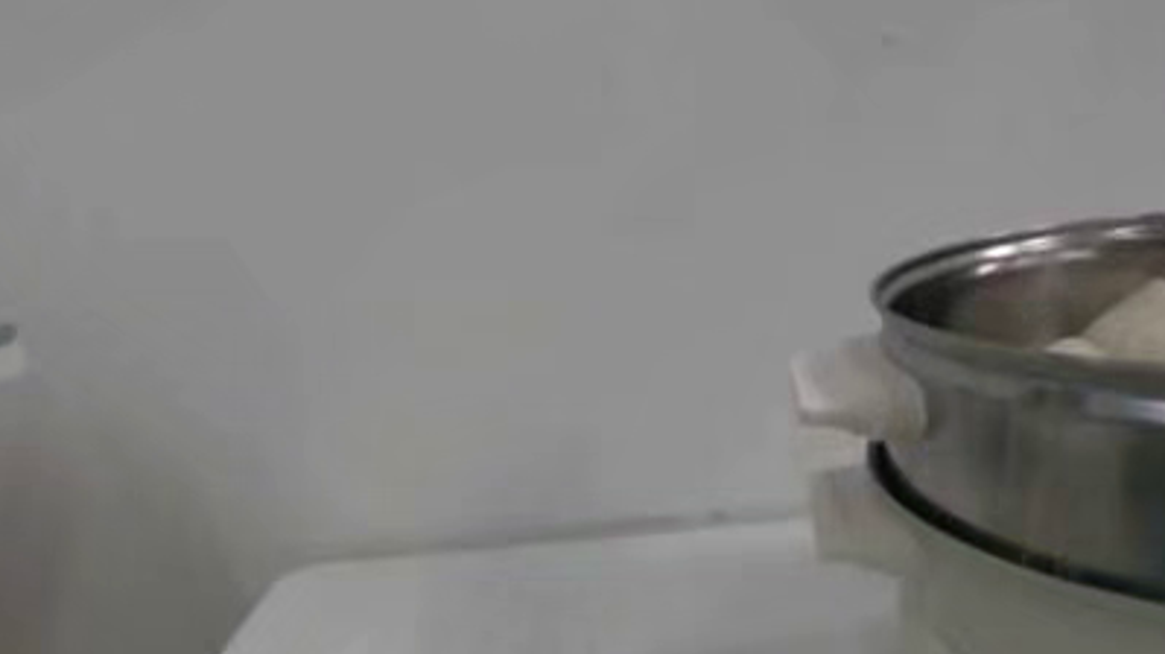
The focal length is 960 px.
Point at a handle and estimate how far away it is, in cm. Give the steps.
Location: (856, 395)
Edge pixels: (795, 388), (918, 388)
Span in pixels = 918 − 795 = 123 px
True span ≈ 4.7 cm
Depth = focal length × true span ÷ span in pixels = 960 × 4.7 ÷ 123 = 36.7 cm
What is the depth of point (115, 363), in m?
0.703
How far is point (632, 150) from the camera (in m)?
0.637
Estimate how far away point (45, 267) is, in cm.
67.8
